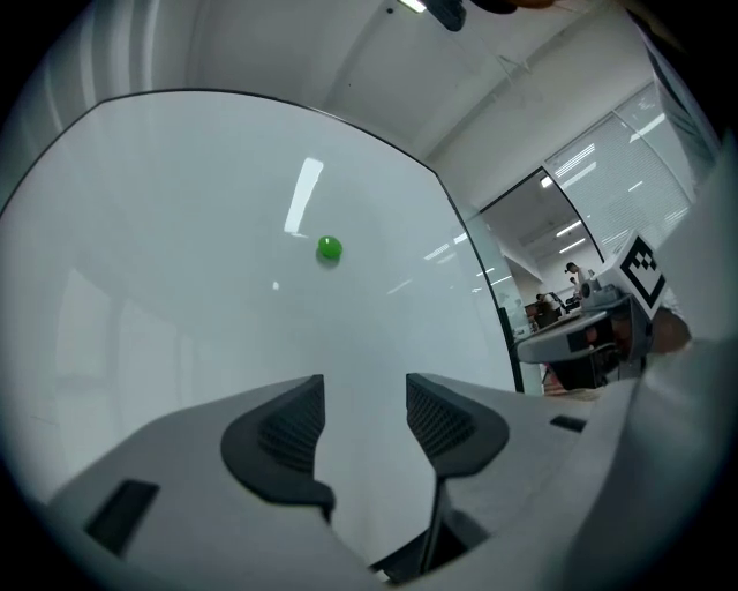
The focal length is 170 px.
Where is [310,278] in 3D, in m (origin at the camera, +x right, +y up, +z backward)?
(-0.060, 0.014, -0.178)

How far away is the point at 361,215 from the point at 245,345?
0.231 meters

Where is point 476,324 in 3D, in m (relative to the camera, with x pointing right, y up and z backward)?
(0.226, -0.068, -0.322)

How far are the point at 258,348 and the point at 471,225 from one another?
66.72 inches

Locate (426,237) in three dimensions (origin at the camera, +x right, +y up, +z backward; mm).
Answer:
(119, 111, -336)

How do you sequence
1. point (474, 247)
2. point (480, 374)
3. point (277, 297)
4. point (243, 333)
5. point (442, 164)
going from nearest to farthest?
point (243, 333) < point (277, 297) < point (480, 374) < point (474, 247) < point (442, 164)

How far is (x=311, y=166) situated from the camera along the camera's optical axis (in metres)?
0.245

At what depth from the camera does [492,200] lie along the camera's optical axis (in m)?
1.573

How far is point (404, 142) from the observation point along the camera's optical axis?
6.166 feet

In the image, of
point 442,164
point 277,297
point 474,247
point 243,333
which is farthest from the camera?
point 442,164

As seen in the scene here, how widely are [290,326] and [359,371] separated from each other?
0.267 ft

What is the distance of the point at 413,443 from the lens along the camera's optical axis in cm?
16.1

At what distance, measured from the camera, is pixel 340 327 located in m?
0.176

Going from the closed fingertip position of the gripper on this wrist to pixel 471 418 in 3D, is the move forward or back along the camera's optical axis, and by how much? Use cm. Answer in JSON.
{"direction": "back", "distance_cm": 6.4}

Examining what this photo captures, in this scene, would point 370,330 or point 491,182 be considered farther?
point 491,182

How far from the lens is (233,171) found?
6.67 inches

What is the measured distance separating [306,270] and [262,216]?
0.277 ft

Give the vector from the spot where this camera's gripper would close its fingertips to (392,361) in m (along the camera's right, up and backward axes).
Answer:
(0.021, -0.027, -0.081)

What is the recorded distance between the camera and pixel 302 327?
6.14 inches

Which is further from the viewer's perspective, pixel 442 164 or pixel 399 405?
pixel 442 164

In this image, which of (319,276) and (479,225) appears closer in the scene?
(319,276)

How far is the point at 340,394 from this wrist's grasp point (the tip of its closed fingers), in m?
0.067

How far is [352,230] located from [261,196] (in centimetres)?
12.7

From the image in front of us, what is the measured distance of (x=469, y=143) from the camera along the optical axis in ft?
5.458

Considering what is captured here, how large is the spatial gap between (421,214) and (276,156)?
1.017 ft

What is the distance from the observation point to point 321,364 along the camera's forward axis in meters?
0.152

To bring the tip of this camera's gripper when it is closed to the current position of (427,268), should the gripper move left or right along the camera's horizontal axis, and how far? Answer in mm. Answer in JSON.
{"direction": "right", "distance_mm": 97}
